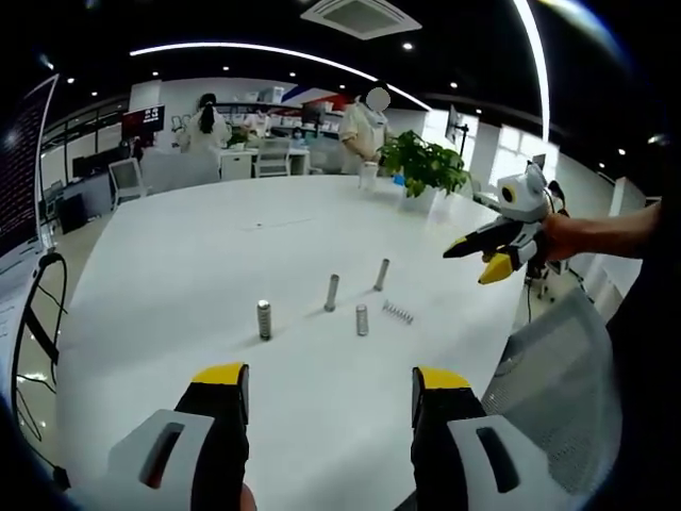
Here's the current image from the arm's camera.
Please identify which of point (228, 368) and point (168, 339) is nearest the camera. point (228, 368)
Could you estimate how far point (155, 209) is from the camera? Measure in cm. around 59.7 cm
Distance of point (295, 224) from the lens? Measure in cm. around 58.8 cm
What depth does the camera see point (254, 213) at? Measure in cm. around 62.4 cm
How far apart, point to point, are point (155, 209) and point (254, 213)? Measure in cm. around 40.7 cm
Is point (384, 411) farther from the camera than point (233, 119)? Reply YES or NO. NO
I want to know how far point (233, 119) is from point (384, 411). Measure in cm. around 576.6 cm
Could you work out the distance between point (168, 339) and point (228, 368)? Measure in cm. around 22.3 cm
